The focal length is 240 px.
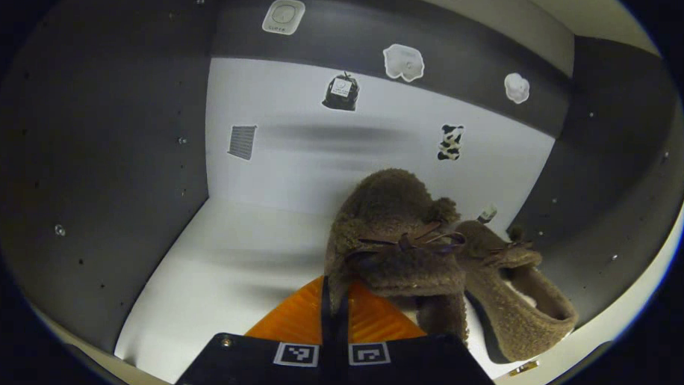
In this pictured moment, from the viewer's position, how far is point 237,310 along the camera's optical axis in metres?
0.163

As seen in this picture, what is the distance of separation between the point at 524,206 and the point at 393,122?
0.288 m

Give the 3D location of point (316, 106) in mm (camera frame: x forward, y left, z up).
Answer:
(229, 25, 100)

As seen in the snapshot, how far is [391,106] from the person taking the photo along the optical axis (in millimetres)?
231

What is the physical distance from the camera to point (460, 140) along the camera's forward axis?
25.5 centimetres

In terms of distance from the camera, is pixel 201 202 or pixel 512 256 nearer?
pixel 512 256

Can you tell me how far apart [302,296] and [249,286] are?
0.100 meters

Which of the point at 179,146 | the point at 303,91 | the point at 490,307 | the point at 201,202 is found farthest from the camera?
the point at 201,202

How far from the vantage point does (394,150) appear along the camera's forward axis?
26.3cm

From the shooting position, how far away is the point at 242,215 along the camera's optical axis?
0.908 ft

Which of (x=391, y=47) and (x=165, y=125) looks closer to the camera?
(x=165, y=125)

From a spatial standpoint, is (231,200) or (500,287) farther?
(231,200)

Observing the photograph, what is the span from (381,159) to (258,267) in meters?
0.187

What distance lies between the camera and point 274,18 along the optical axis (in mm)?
167

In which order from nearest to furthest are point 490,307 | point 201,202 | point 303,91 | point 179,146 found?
point 490,307 < point 179,146 < point 303,91 < point 201,202

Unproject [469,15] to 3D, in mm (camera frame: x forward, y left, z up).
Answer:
(161, -142, 214)

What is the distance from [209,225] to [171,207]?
2.30 inches

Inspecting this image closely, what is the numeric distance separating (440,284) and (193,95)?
10.64 inches

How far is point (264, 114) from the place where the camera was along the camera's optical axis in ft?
0.760

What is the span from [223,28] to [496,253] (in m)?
0.369

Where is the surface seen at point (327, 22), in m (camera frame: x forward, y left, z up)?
(0.174, 0.013, 0.184)

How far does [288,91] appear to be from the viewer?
0.715 feet

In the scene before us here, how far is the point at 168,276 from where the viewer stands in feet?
0.537
